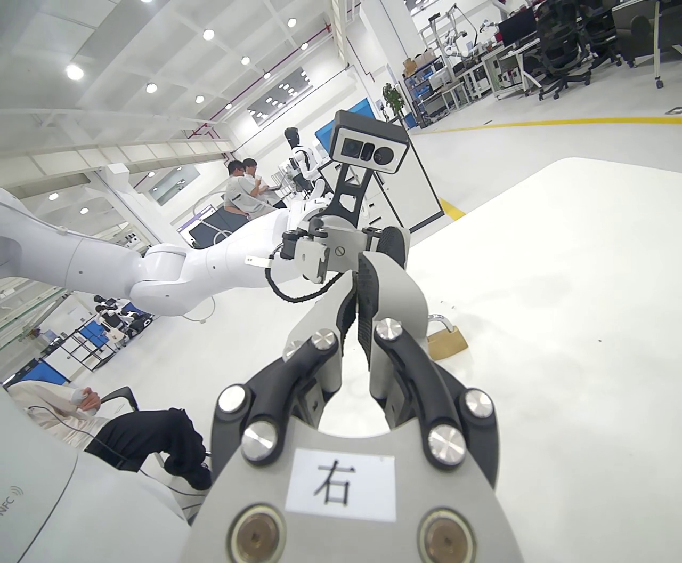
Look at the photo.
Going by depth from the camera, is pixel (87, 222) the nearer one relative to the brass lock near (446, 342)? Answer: No.
